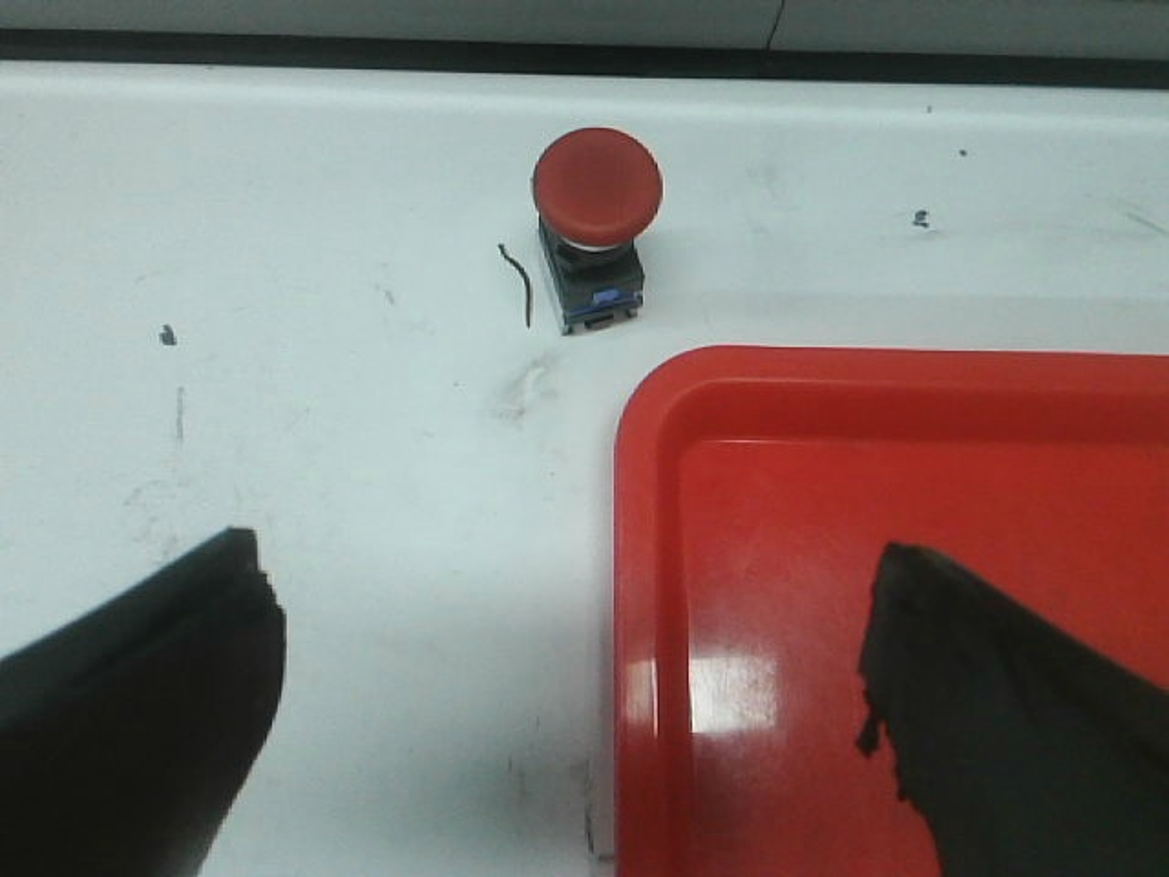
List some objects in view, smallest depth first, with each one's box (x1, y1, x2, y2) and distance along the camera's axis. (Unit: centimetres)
red push button: [533, 128, 663, 247], 26.0 cm
red plastic tray: [616, 347, 1169, 877], 30.6 cm

